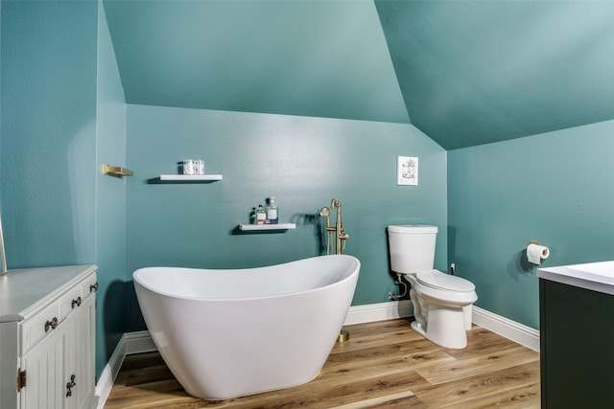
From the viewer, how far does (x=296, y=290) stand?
2283 mm

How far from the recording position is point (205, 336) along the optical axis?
1468 mm

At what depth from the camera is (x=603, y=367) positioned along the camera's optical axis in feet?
3.31

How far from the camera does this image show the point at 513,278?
7.67 ft

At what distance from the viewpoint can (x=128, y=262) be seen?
2172 millimetres

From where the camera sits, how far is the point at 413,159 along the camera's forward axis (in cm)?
286

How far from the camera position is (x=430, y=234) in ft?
8.57

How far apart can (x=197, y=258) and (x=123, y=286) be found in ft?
1.69

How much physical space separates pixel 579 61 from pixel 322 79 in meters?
1.49

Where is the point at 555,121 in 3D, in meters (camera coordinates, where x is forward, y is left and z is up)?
(2.00, -1.63, 0.55)

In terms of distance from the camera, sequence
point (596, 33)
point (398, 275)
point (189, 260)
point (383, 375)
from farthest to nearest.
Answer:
point (398, 275)
point (189, 260)
point (383, 375)
point (596, 33)

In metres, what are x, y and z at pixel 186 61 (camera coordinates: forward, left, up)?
(2.01, 0.79, 0.94)

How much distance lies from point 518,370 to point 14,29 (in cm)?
332

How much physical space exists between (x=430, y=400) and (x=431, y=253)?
4.09 feet

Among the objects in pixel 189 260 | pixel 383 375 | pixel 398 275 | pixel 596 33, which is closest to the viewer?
pixel 596 33

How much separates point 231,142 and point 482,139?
205cm

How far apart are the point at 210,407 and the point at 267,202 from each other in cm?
139

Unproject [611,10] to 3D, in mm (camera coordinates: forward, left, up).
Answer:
(1354, -1348, 862)

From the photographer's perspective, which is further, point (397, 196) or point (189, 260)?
point (397, 196)

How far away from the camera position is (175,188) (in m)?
2.25

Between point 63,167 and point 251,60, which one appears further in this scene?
point 251,60

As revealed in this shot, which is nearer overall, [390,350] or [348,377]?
[348,377]

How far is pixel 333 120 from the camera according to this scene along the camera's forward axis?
263 cm
